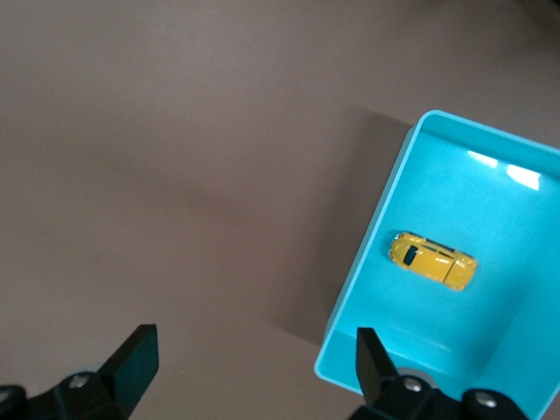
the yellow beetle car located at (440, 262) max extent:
10.5 cm
